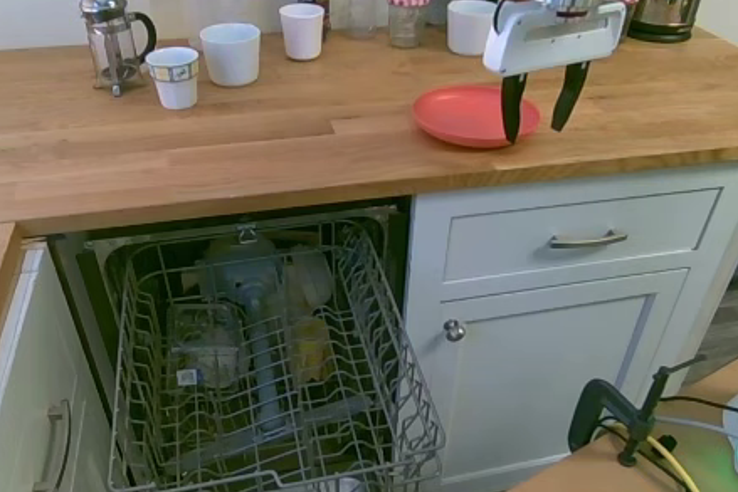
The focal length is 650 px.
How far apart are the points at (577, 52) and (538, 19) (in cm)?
9.1
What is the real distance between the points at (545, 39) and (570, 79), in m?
0.10
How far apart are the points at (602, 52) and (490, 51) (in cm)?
17.4
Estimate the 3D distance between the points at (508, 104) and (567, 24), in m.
0.11
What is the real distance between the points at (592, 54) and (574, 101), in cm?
6.5
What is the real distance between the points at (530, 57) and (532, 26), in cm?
3.9
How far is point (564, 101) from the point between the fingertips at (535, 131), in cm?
5.4
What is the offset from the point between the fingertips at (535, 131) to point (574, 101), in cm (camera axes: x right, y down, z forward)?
4.8, -3.8, -1.2
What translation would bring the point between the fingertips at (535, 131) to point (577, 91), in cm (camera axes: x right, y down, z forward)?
5.0, -4.9, -2.0
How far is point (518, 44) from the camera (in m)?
0.76
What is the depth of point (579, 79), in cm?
84.6
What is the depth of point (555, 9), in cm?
75.5
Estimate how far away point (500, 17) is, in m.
0.74
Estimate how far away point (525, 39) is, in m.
0.76
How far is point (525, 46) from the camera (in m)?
0.76
